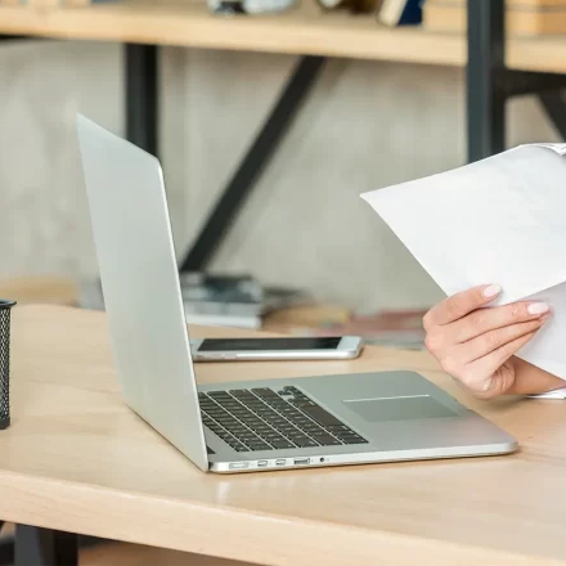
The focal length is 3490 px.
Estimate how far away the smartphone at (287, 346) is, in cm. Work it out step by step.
Opposite edges: (191, 350), (362, 347)
Actual size across the line of sight ~ 14.5 cm
Size in pixels = sqrt((362 - 191)**2 + (350 - 347)**2) = 171 px
Depth = focal length * actual size / size in pixels = 3490 * 14.5 / 171 = 295.9 cm
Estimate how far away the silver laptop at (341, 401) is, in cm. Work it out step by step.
Opposite edges: (75, 119), (505, 455)
Actual size across the line of sight ~ 41.9 cm
Size in pixels = sqrt((505 - 75)**2 + (455 - 119)**2) = 546 px
Depth = focal length * actual size / size in pixels = 3490 * 41.9 / 546 = 267.8 cm
